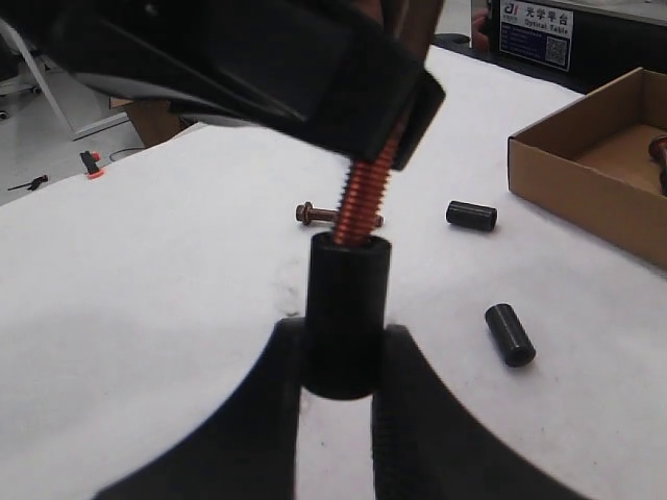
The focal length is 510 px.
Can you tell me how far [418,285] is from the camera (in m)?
0.342

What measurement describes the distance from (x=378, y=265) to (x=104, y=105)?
271.3cm

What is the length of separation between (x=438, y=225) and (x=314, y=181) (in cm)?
13.7

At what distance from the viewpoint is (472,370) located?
0.929ft

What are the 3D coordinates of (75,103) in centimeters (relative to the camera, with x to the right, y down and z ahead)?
(-133.7, -62.6, 260.2)

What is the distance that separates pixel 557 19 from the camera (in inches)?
22.28

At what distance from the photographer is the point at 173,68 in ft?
0.317

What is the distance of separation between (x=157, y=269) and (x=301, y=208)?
0.416 ft

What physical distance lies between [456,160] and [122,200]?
0.332 metres

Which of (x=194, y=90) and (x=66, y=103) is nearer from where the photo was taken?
(x=194, y=90)

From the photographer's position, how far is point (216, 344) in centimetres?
33.9

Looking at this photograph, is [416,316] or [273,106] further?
[416,316]

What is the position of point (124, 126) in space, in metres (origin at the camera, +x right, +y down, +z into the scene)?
(-0.972, -0.455, 2.318)

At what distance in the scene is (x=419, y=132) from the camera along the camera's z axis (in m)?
0.113

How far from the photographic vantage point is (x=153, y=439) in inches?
11.50

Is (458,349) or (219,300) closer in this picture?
(458,349)

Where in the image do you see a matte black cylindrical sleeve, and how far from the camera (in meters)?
(347, 286), 0.105 meters

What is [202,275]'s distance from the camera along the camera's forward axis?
0.398 metres
